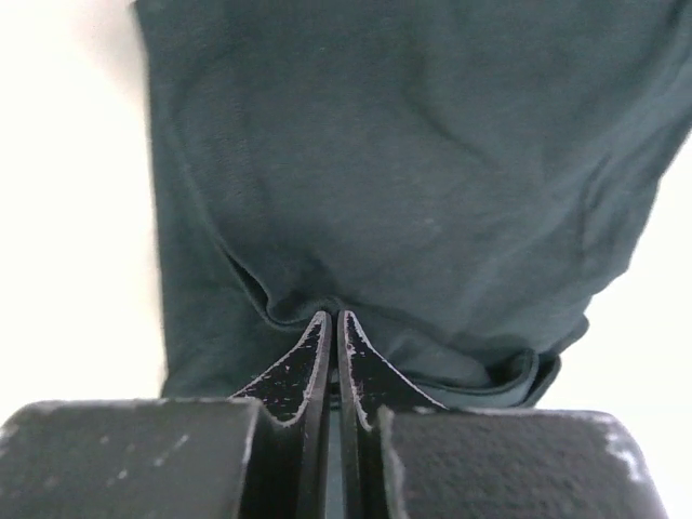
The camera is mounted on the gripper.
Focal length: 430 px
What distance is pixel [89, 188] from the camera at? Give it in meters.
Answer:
About 0.127 m.
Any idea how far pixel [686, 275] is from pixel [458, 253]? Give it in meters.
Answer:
About 0.259 m.
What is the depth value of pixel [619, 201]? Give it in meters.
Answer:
About 0.220 m.
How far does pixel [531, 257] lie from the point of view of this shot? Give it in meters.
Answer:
About 0.205 m.
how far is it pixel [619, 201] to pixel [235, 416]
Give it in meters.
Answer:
About 0.244 m.
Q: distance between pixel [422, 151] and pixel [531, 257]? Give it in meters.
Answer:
About 0.082 m.
